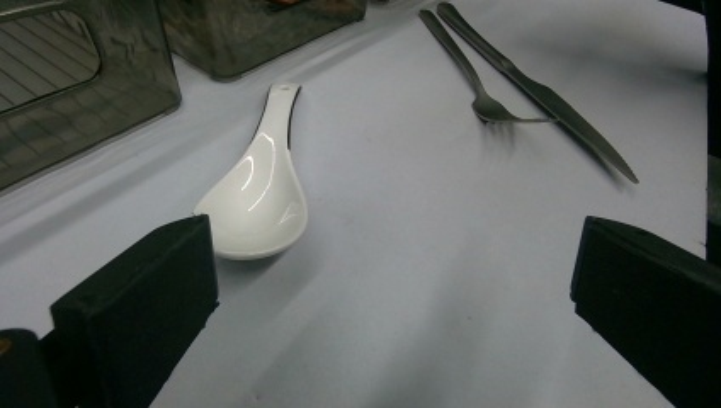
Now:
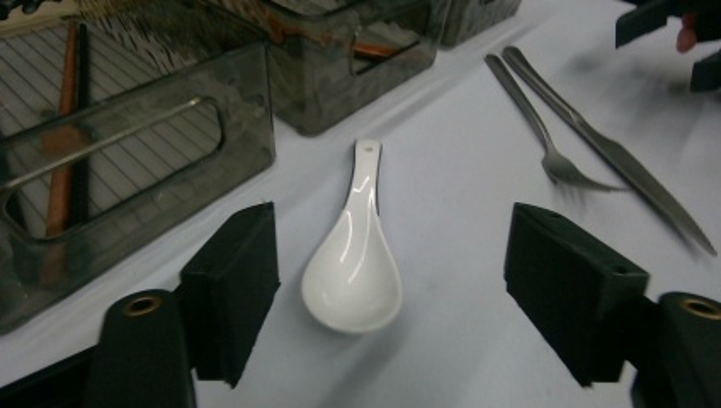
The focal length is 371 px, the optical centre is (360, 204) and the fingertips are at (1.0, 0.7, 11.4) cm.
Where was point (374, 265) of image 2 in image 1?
[279, 193]
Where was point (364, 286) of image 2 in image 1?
[265, 213]
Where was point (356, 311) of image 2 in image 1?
[253, 238]
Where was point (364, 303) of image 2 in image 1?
[265, 232]
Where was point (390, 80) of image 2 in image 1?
[315, 29]
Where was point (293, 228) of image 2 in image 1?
[195, 168]
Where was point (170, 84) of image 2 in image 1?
out of view
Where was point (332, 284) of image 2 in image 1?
[229, 216]
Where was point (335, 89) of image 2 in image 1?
[249, 30]
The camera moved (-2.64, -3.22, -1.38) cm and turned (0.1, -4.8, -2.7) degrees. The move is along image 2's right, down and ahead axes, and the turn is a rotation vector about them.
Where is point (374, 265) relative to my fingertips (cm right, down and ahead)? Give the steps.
In image 1: (279, 193)
Lens distortion: small
Without the rotation = (279, 193) rotated by (-0.1, 4.8, 2.7) degrees = (312, 191)
Parallax in y = 191 - 265 = -74 px
Pixels from centre = 191 - 204 = -13 px
Depth = (focal length × move down - pixels from centre × move ahead) / parallax = (371 × (-3.22) - (-13) × (-1.38)) / (-74) = (-1194.62 - 17.94) / (-74) = -1212.56 / (-74) = 16.4 cm
Right of the camera = (x - centre x) × depth / focal length = (374 - 360) × 16.4 / 371 = 0.6 cm
Down from the camera = (y - centre y) × depth / focal length = (265 - 204) × 16.4 / 371 = 2.7 cm
Offset = (right, down, depth) - fingertips = (0.6, 2.7, 16.4) - (1.0, 0.7, 11.4) = (-0.4, 2.0, 5.0) cm
Between the fingers? no
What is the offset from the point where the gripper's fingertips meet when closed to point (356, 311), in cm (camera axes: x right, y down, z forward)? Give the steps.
In image 1: (253, 238)
Lens distortion: small
Without the rotation = (253, 238) rotated by (-0.1, 4.8, 2.7) degrees = (284, 234)
Parallax in y = 234 - 311 = -77 px
Pixels from centre = 234 - 204 = 30 px
Depth = (focal length × move down - pixels from centre × move ahead) / parallax = (371 × (-3.22) - 30 × (-1.38)) / (-77) = (-1194.62 - (-41.4)) / (-77) = -1153.22 / (-77) = 15.0 cm
Right of the camera = (x - centre x) × depth / focal length = (356 - 360) × 15.0 / 371 = -0.2 cm
Down from the camera = (y - centre y) × depth / focal length = (311 - 204) × 15.0 / 371 = 4.3 cm
Offset = (right, down, depth) - fingertips = (-0.2, 4.3, 15.0) - (1.0, 0.7, 11.4) = (-1.2, 3.6, 3.6) cm
Between the fingers? no
